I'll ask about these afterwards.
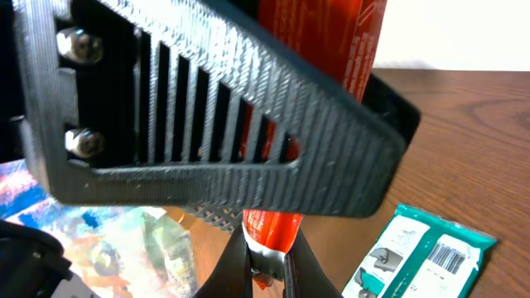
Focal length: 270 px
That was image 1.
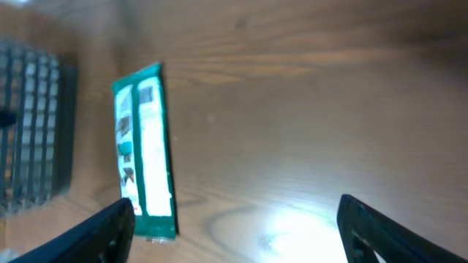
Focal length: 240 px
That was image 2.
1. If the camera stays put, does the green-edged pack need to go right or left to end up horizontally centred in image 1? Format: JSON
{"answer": "left"}
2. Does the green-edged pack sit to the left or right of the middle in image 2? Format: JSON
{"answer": "left"}
